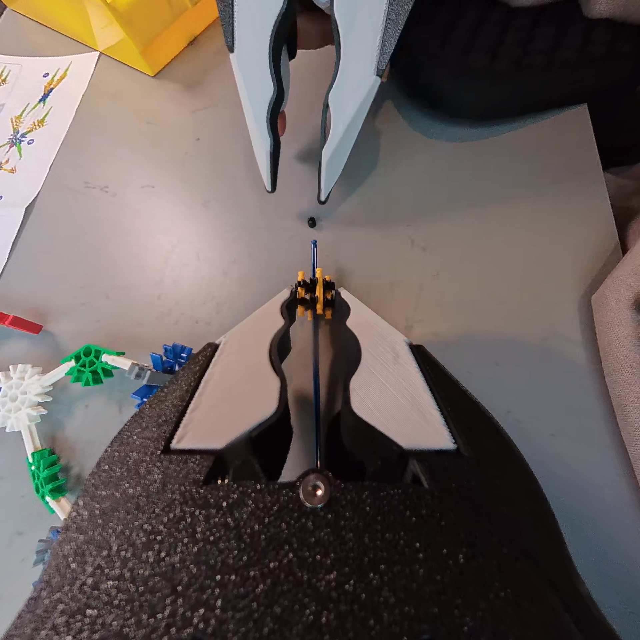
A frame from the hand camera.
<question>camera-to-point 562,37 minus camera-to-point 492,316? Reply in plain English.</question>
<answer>Point 562,37 is more remote from the camera than point 492,316 by 0.025m.</answer>
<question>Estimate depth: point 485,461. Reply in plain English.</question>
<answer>Judging by eye, point 485,461 is 0.061m from the camera.</answer>
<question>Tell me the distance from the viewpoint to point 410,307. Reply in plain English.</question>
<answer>From where the picture was taken, point 410,307 is about 0.158m away.</answer>
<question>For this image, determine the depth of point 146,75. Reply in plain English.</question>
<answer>Judging by eye, point 146,75 is 0.251m from the camera.</answer>
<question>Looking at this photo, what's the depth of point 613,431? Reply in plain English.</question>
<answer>The depth of point 613,431 is 0.128m.</answer>
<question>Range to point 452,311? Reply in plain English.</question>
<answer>The z-distance from the camera to point 452,311 is 0.155m.</answer>
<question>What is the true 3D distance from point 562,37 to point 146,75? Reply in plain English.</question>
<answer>The vector from point 562,37 to point 146,75 has a length of 0.332m.</answer>
